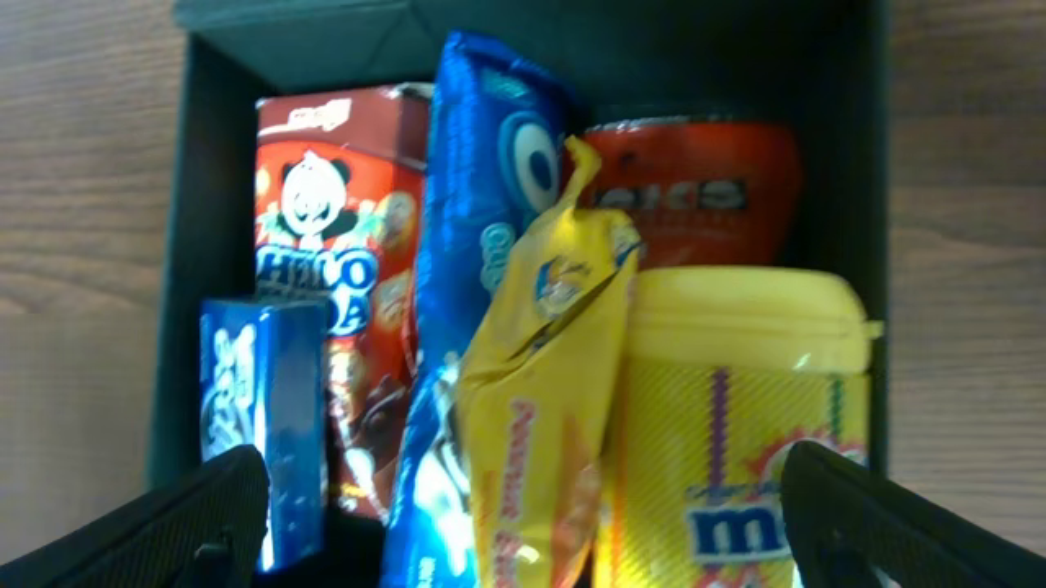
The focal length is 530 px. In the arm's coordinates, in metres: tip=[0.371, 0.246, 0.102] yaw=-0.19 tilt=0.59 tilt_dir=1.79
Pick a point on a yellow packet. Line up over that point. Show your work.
Yellow packet: at (540, 366)
Spot straight below the gripper: (538, 466)
Offset right in the image ≈ 0.000 m
Offset up in the image ≈ 0.020 m
Image right, in the arm's axes = (cos(yaw), sin(yaw)) = (cos(-0.19), sin(-0.19)) = (0.982, -0.189)
Image up, in the arm's axes = (-sin(yaw), cos(yaw)) = (0.189, 0.982)
Move = offset right * image right + offset up * image up = 0.000 * (0.982, -0.189) + 0.020 * (0.189, 0.982) = (0.004, 0.020) m
Target = tip + move = (0.371, 0.246) + (0.004, 0.020) = (0.375, 0.266) m
Distance to move = sqrt(0.004^2 + 0.020^2) = 0.02040 m
Lined up already (within 0.02 m)? 0.02040 >= 0.02, so no
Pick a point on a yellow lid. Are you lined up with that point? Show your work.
Yellow lid: at (746, 317)
Spot straight below the gripper: (538, 466)
Offset right in the image ≈ 0.041 m
Offset up in the image ≈ 0.030 m
Image right, in the arm's axes = (cos(yaw), sin(yaw)) = (cos(-0.19), sin(-0.19)) = (0.982, -0.189)
Image up, in the arm's axes = (-sin(yaw), cos(yaw)) = (0.189, 0.982)
Move = offset right * image right + offset up * image up = 0.041 * (0.982, -0.189) + 0.030 * (0.189, 0.982) = (0.046, 0.022) m
Target = tip + move = (0.371, 0.246) + (0.046, 0.022) = (0.417, 0.268) m
Distance to move = sqrt(0.046^2 + 0.022^2) = 0.051 m
Lined up (within 0.02 m)? 0.051 >= 0.02, so no
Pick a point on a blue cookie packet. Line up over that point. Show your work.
Blue cookie packet: at (263, 337)
Spot straight below the gripper: (538, 466)
Offset right in the image ≈ -0.082 m
Offset up in the image ≈ 0.027 m
Image right, in the arm's axes = (cos(yaw), sin(yaw)) = (cos(-0.19), sin(-0.19)) = (0.982, -0.189)
Image up, in the arm's axes = (-sin(yaw), cos(yaw)) = (0.189, 0.982)
Move = offset right * image right + offset up * image up = -0.082 * (0.982, -0.189) + 0.027 * (0.189, 0.982) = (-0.075, 0.042) m
Target = tip + move = (0.371, 0.246) + (-0.075, 0.042) = (0.296, 0.288) m
Distance to move = sqrt((-0.075)^2 + 0.042^2) = 0.086 m
Lined up already (within 0.02 m)? 0.086 >= 0.02, so no
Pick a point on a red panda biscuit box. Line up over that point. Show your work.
Red panda biscuit box: at (339, 173)
Spot straight below the gripper: (538, 466)
Offset right in the image ≈ -0.071 m
Offset up in the image ≈ 0.079 m
Image right, in the arm's axes = (cos(yaw), sin(yaw)) = (cos(-0.19), sin(-0.19)) = (0.982, -0.189)
Image up, in the arm's axes = (-sin(yaw), cos(yaw)) = (0.189, 0.982)
Move = offset right * image right + offset up * image up = -0.071 * (0.982, -0.189) + 0.079 * (0.189, 0.982) = (-0.055, 0.091) m
Target = tip + move = (0.371, 0.246) + (-0.055, 0.091) = (0.316, 0.337) m
Distance to move = sqrt((-0.055)^2 + 0.091^2) = 0.106 m
Lined up already (within 0.02 m)? 0.106 >= 0.02, so no
